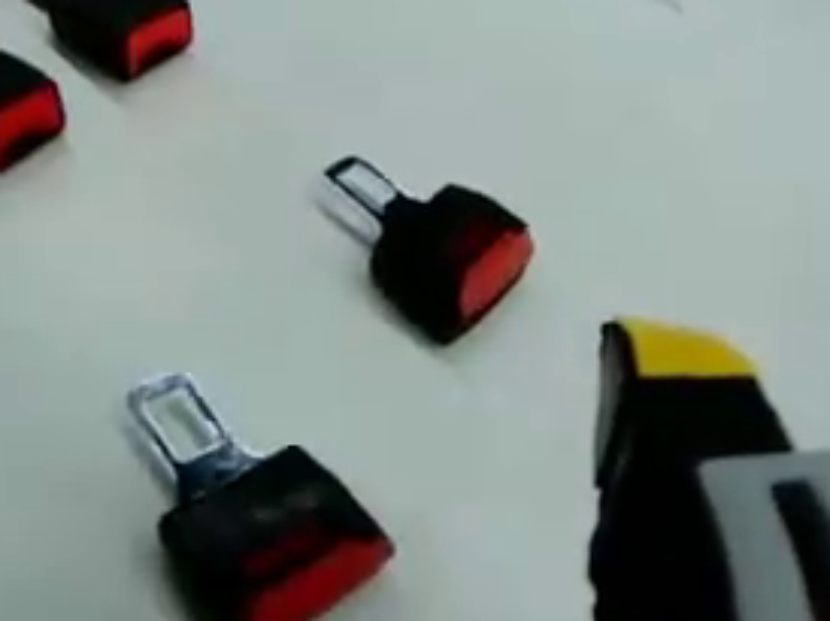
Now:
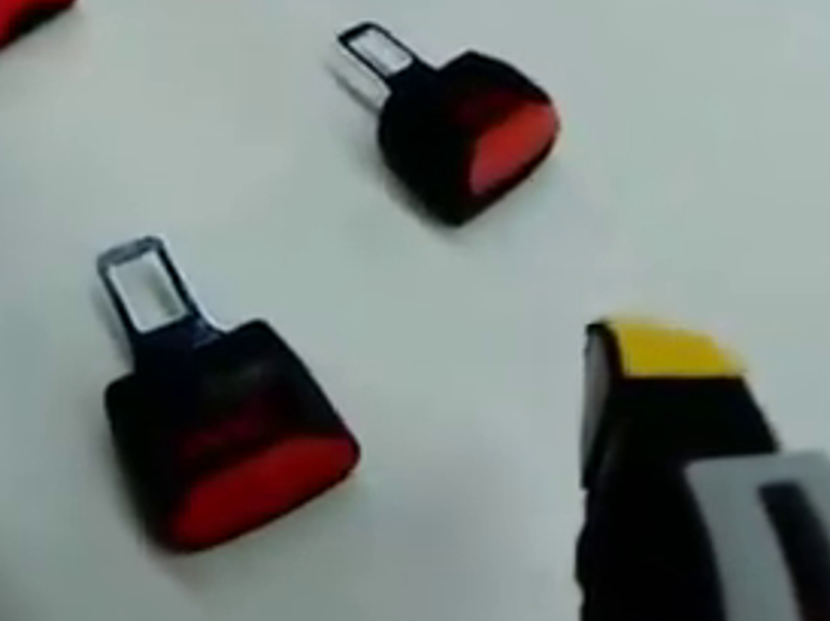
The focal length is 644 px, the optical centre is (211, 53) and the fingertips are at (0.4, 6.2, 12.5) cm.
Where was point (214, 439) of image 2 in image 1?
[272, 555]
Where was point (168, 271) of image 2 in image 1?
[198, 405]
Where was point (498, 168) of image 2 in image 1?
[484, 292]
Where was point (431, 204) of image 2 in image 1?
[423, 327]
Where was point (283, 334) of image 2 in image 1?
[317, 457]
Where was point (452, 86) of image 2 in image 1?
[438, 218]
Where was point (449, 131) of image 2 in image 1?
[440, 262]
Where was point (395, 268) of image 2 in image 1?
[396, 389]
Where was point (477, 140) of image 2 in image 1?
[465, 269]
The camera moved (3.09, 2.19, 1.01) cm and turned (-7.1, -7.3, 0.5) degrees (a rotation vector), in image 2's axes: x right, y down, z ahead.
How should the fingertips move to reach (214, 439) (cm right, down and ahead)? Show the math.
Match in image 1: (272, 555)
Lens distortion: too large to triangulate
Depth by eye ≈ 12.0 cm
Right of the camera ≈ 0.1 cm
Down from the camera ≈ 8.3 cm
From the fingertips = (right, down, depth) − fingertips = (0.1, 8.3, 12.0) − (0.4, 6.2, 12.5) = (-0.3, 2.1, -0.5) cm
Would closing now pinch that exact spot? no
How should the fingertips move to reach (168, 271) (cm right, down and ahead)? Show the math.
Match in image 1: (198, 405)
Lens distortion: large, but it has little effect on this depth
Corrected for the turn = (198, 405) rotated by (7.1, 7.3, -0.5) degrees = (281, 309)
Disparity in x = 281 − 168 = 113 px
Pixels from centre = 281 − 211 = 70 px
Depth = (focal length × move right − pixels from centre × move ahead) / disparity = (644 × 3.09 − 70 × 1.01) / 113 = (1989.96 − 70.7) / 113 = 1919.26 / 113 = 17.0 cm
Right of the camera ≈ -1.2 cm
Down from the camera ≈ 6.0 cm
From the fingertips = (right, down, depth) − fingertips = (-1.2, 6.0, 17.0) − (0.4, 6.2, 12.5) = (-1.6, -0.2, 4.5) cm
Would closing now pinch that exact spot? no
